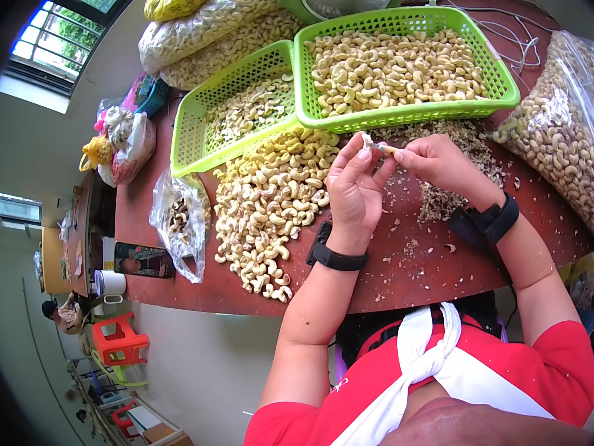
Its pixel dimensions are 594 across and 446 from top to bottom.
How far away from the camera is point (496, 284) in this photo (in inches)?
9.43

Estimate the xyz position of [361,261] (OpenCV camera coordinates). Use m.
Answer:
(0.083, 0.051, 0.288)

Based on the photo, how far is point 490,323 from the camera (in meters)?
0.287

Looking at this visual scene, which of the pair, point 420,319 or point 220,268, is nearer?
point 420,319

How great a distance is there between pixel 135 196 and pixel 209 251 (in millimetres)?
459

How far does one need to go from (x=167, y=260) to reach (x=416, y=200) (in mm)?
545

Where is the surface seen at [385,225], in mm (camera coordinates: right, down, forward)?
(132, 4, 325)

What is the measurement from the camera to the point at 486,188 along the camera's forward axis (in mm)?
181

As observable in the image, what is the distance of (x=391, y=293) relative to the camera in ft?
1.017

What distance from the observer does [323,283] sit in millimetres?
284

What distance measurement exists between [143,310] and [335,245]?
178.2cm

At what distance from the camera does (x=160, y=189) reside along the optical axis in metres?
0.424

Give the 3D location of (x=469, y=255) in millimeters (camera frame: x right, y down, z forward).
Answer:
(252, 48, 264)

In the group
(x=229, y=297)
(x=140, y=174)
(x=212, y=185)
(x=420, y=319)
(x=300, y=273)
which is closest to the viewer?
(x=420, y=319)

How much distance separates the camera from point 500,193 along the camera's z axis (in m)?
0.180

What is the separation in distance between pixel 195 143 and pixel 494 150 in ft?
2.032

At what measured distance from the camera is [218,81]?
1.452 ft

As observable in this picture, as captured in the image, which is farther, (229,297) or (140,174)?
(140,174)

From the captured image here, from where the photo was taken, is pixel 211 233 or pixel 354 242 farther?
pixel 211 233

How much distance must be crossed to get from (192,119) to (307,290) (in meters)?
0.495

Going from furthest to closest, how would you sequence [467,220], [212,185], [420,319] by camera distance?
[212,185]
[420,319]
[467,220]

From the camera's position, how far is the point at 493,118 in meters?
0.252

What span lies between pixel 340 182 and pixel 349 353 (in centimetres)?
34.9
